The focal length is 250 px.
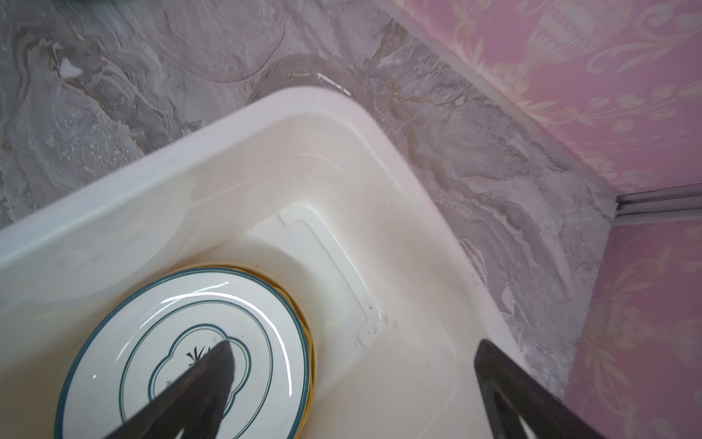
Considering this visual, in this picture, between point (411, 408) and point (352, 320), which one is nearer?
point (411, 408)

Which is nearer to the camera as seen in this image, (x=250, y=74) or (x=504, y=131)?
(x=250, y=74)

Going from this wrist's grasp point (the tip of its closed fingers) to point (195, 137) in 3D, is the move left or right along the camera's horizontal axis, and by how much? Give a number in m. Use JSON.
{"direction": "left", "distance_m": 0.073}

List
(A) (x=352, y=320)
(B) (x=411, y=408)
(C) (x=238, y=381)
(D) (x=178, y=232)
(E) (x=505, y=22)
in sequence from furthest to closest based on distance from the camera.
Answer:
(E) (x=505, y=22) → (A) (x=352, y=320) → (C) (x=238, y=381) → (B) (x=411, y=408) → (D) (x=178, y=232)

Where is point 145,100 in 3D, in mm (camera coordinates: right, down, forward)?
(-230, -120, 274)

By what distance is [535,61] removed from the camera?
0.35m

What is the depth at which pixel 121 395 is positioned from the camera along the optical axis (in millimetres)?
190

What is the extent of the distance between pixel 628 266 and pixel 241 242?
24.48 inches

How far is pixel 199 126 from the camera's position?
0.932ft

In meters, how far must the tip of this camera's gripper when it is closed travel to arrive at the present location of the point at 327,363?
0.22

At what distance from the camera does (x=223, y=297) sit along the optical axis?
0.22 meters

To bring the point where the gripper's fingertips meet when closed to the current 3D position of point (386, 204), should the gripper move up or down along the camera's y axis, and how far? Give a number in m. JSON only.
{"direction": "up", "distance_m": 0.057}

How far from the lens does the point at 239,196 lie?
178 mm

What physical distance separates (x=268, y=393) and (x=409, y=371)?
0.13 meters

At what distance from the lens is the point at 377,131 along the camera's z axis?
0.447ft

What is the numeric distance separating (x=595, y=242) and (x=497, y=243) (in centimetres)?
19.5

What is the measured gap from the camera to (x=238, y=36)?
0.31 meters

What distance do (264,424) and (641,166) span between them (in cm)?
62.1

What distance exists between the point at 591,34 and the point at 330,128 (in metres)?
0.38

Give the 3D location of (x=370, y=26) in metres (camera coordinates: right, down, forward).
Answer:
(0.028, -0.255, 0.356)

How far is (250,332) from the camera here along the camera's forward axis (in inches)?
8.70

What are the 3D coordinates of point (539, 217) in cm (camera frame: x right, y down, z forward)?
(29.4, 0.4, 38.5)

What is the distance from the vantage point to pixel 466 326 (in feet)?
0.51

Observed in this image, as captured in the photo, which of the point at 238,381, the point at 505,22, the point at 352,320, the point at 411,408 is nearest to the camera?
the point at 411,408

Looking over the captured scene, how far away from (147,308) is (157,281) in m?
0.02

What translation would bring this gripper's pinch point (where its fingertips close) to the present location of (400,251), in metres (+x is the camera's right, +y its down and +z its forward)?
(0.035, -0.026, 0.082)

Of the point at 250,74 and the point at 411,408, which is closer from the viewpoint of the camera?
the point at 411,408
